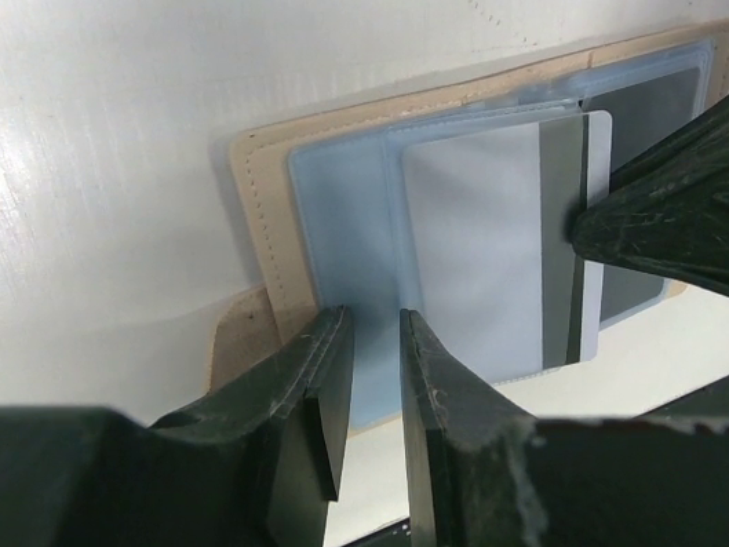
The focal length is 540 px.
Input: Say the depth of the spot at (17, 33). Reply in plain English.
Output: The spot at (17, 33) appears at a camera distance of 10.2 centimeters.
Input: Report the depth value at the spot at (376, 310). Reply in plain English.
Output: The distance between the lens and the spot at (376, 310) is 15.4 centimeters.
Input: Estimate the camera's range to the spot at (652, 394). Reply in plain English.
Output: From the lens, the spot at (652, 394) is about 24.2 centimeters away.
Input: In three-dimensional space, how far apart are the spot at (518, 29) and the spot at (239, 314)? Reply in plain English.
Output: distance from the spot at (518, 29) to the spot at (239, 314) is roughly 10.6 centimeters
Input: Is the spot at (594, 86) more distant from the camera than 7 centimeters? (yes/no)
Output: yes
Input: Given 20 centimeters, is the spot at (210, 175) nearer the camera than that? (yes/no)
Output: yes
